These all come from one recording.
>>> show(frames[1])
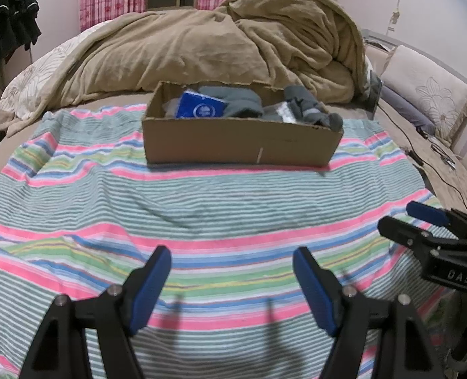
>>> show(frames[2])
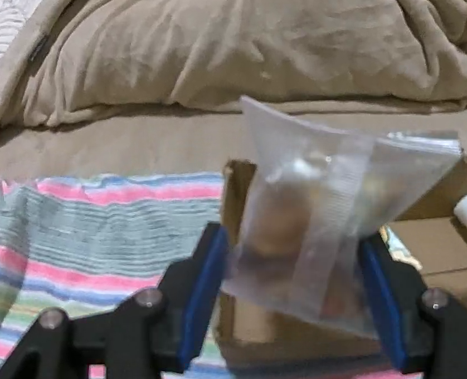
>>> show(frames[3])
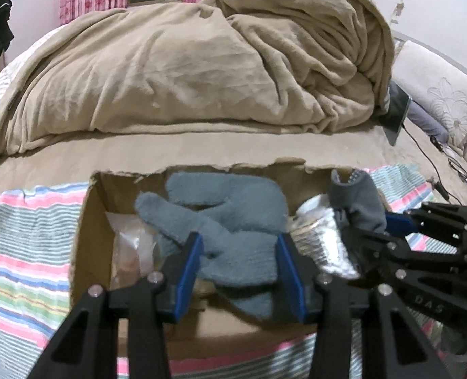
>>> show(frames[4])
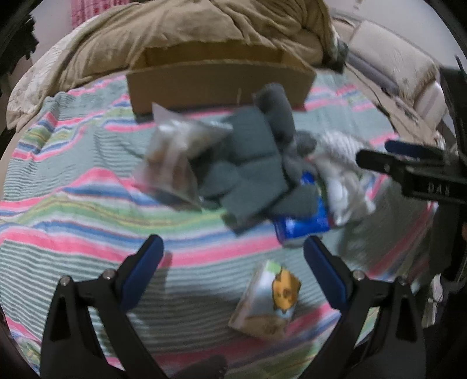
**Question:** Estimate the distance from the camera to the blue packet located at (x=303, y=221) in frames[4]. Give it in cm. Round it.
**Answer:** ~16 cm.

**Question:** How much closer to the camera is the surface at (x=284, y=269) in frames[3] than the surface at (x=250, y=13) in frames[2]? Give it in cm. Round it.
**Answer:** 27 cm.

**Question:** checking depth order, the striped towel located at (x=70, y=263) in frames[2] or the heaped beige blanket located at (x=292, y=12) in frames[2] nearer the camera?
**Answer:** The striped towel.

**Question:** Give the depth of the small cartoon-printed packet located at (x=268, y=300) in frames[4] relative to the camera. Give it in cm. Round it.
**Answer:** ~11 cm.

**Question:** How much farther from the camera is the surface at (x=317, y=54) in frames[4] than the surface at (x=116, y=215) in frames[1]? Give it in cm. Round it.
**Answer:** 30 cm.

